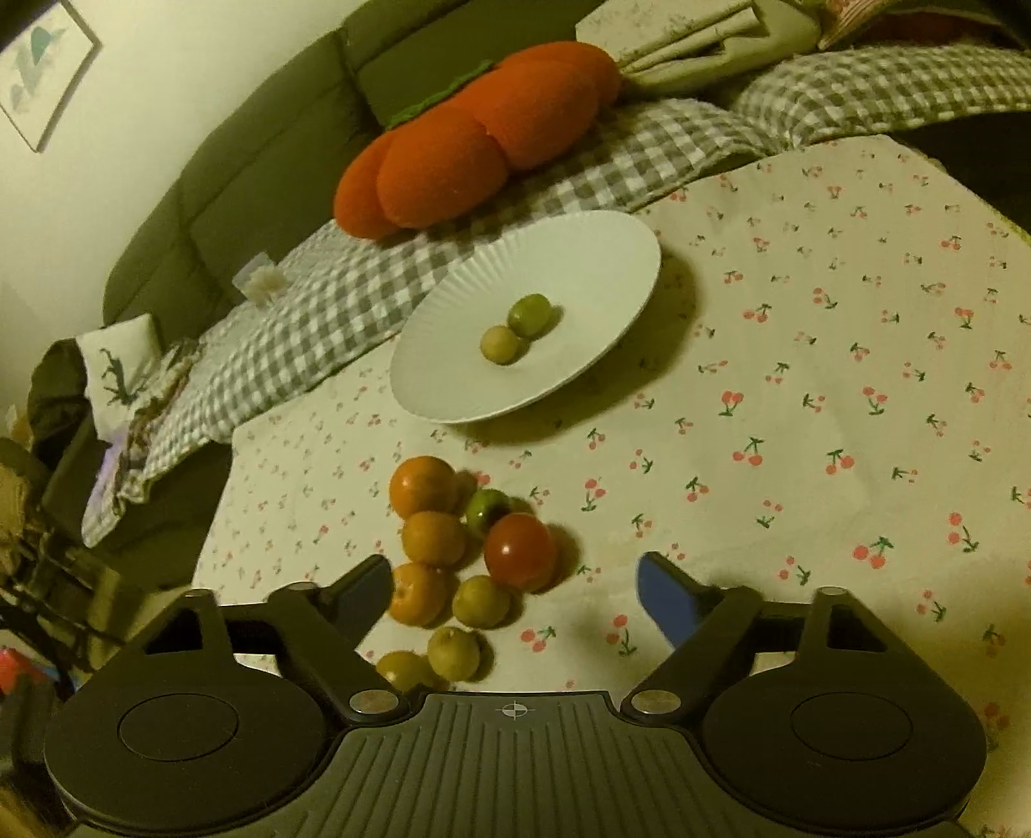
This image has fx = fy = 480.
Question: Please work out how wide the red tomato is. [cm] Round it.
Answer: 4 cm

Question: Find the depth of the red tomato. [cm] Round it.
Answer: 21 cm

